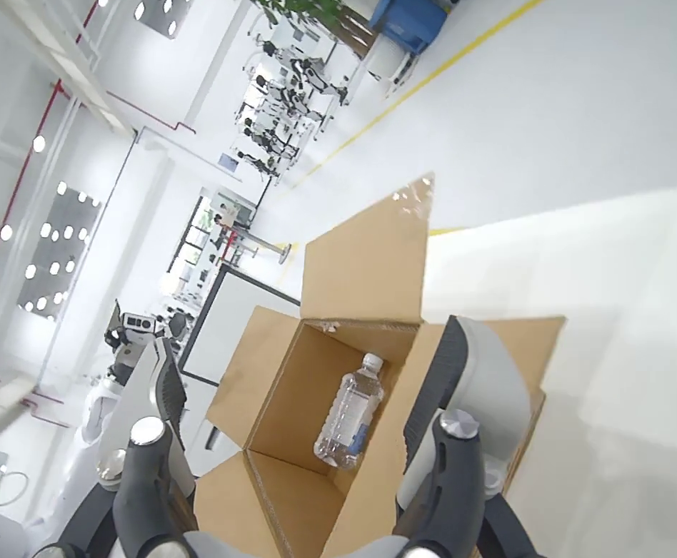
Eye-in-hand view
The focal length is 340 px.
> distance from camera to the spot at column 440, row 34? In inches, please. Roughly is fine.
Somewhere near 121 in.
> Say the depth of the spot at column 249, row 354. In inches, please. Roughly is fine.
I'd say 22 in.
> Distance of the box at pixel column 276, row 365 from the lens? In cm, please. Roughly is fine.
The box at pixel column 276, row 365 sits about 49 cm away.
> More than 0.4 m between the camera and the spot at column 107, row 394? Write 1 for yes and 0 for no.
1
